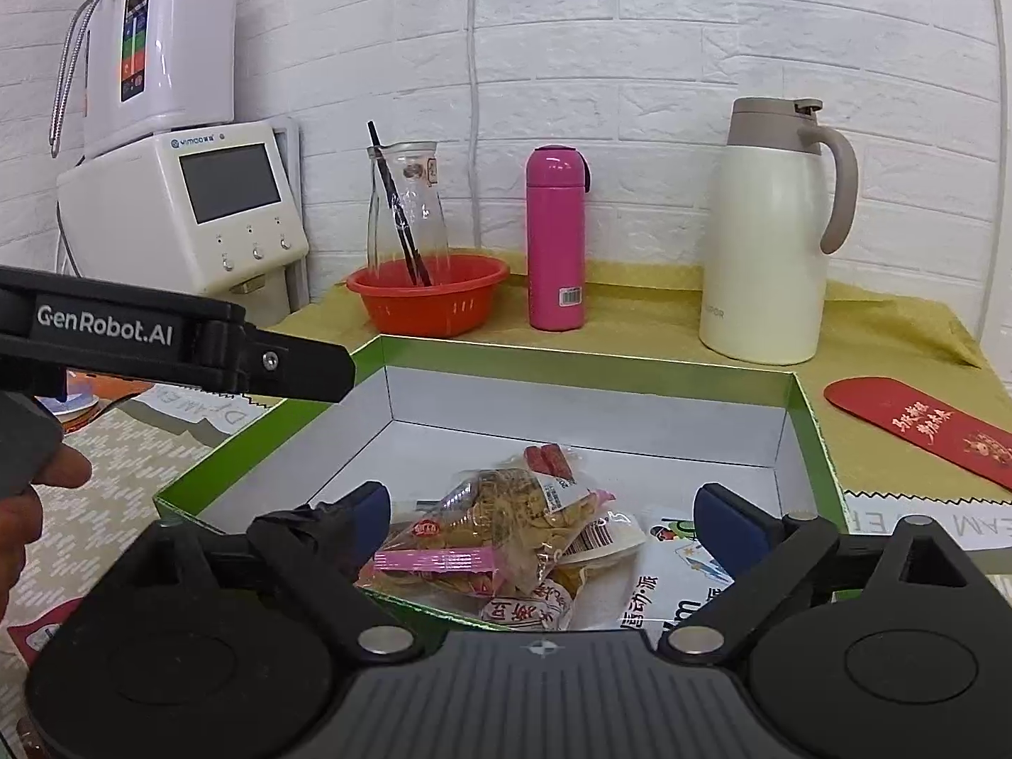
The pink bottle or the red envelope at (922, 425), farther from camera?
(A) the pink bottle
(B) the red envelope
(A) the pink bottle
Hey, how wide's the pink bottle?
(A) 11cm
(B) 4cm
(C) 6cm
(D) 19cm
(C) 6cm
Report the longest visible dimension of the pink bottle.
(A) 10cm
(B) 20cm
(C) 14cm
(B) 20cm
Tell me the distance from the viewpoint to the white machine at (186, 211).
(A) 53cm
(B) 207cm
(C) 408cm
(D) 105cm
(A) 53cm
